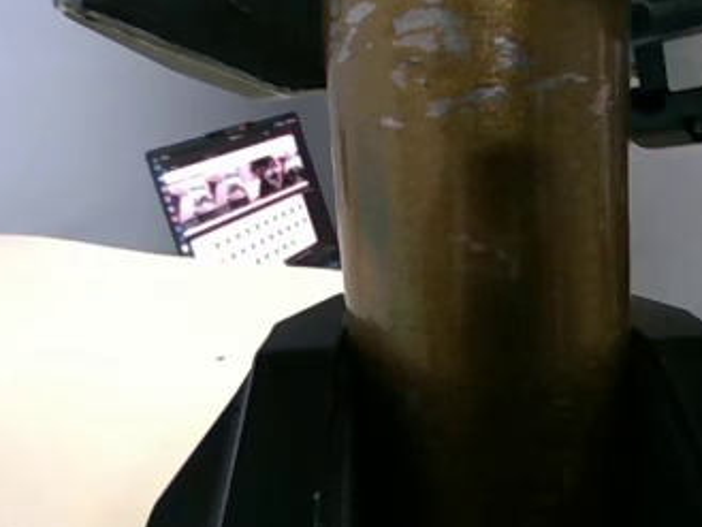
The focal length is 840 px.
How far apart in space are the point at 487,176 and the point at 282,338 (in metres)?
0.025

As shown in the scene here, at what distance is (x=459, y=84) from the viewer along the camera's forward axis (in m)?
0.066

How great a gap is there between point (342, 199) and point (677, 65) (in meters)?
0.061

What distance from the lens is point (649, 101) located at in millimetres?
114

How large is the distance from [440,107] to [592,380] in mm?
27

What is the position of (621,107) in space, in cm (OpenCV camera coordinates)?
(2.3, -1.3, 6.9)

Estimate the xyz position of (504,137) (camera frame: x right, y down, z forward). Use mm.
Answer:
(12, -10, 66)

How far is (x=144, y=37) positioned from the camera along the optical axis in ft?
0.266

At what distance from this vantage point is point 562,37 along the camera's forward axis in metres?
0.065

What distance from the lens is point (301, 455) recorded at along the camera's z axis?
66mm

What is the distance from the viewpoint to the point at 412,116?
68 millimetres

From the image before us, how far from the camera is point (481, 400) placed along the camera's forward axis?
0.071 metres

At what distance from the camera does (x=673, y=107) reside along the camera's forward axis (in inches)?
4.56

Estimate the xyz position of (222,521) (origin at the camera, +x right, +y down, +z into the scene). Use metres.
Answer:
(-0.009, 0.019, 0.063)

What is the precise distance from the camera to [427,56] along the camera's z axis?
66 mm
